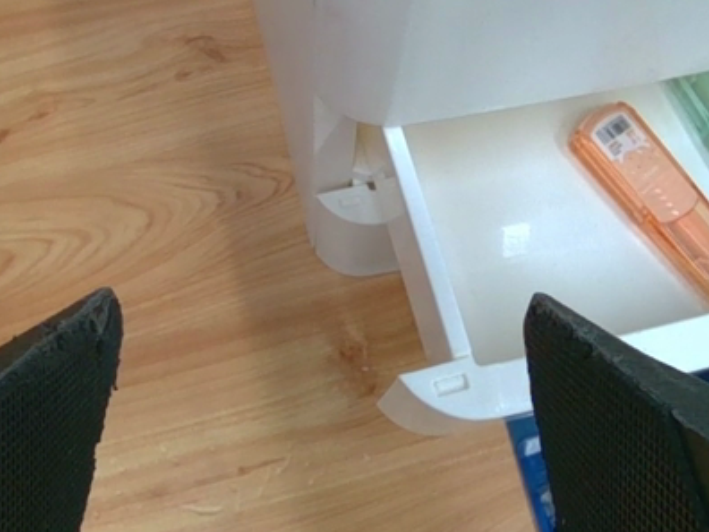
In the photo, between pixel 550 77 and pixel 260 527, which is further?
pixel 260 527

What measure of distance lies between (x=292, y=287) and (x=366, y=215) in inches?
3.57

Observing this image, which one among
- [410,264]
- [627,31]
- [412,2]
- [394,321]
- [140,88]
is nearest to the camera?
[412,2]

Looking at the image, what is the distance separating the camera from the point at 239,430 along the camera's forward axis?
0.34 metres

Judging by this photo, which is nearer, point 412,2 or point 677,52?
point 412,2

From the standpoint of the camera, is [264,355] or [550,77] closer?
[550,77]

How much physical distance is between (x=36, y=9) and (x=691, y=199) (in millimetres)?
336

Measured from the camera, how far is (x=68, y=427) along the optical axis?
12.1 cm

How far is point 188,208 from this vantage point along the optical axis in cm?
37.3

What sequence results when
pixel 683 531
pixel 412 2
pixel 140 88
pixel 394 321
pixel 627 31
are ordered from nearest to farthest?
pixel 683 531
pixel 412 2
pixel 627 31
pixel 394 321
pixel 140 88

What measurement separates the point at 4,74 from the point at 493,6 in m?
0.30

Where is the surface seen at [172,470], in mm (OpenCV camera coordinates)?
(-79, 88, 339)

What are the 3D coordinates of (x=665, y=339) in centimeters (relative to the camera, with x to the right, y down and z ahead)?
(8.2, 1.9, 21.0)

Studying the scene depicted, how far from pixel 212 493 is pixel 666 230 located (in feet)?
0.70

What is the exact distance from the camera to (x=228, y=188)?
37.7 cm

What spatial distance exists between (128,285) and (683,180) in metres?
0.24

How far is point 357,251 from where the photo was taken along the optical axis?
0.33 meters

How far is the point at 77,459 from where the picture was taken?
4.98 inches

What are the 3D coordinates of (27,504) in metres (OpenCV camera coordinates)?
(-0.045, 0.032, 0.105)

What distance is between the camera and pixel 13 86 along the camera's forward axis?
38.7 cm

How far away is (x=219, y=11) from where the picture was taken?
40.5 centimetres

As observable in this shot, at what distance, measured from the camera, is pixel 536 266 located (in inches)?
11.15

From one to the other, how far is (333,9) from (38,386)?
0.370 ft
